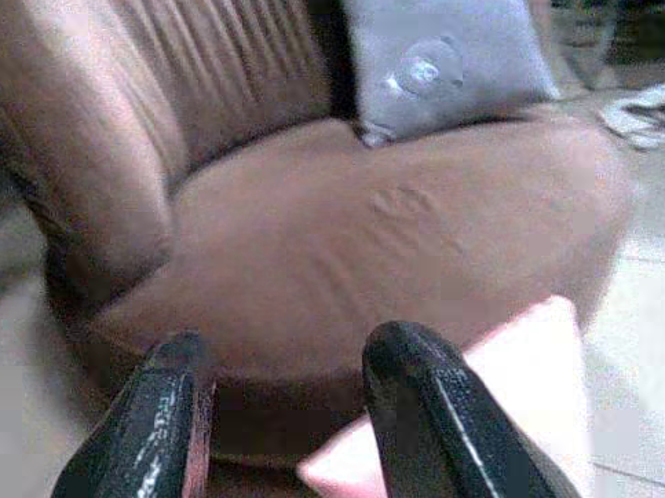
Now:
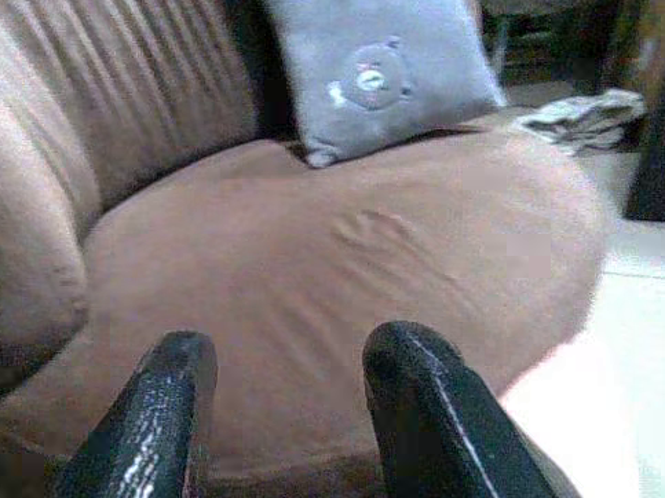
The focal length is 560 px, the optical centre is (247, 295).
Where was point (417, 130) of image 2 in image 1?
[466, 117]
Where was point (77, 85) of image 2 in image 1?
[176, 70]
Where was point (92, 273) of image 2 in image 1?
[176, 222]
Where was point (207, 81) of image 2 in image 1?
[286, 66]
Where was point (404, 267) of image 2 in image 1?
[420, 234]
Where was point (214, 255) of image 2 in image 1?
[271, 215]
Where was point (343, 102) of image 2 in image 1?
[398, 90]
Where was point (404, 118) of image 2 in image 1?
[453, 107]
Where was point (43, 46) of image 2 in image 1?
[150, 37]
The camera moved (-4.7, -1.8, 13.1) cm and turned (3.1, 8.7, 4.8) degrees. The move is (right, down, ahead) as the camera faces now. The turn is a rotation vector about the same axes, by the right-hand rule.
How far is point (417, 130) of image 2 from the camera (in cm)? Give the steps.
In image 1: (466, 117)
Lens distortion: small
With the camera's turn undone = (466, 117) rotated by (-3.1, -8.7, -4.8) degrees = (357, 144)
Disparity in x = 357 - 417 = -60 px
Pixels from centre = 357 - 247 = 110 px
Depth = (focal length * move right - pixels from centre * move ahead) / disparity = (560 * (-4.7) - 110 * 13.1) / (-60) = (-2632 - 1441) / (-60) = -4073 / (-60) = 67.9 cm
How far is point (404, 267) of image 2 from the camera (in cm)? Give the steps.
In image 1: (420, 234)
Lens distortion: small
With the camera's turn undone = (420, 234) rotated by (-3.1, -8.7, -4.8) degrees = (326, 256)
Disparity in x = 326 - 404 = -78 px
Pixels from centre = 326 - 247 = 79 px
Depth = (focal length * move right - pixels from centre * move ahead) / disparity = (560 * (-4.7) - 79 * 13.1) / (-78) = (-2632 - 1034.9) / (-78) = -3666.9 / (-78) = 47.0 cm
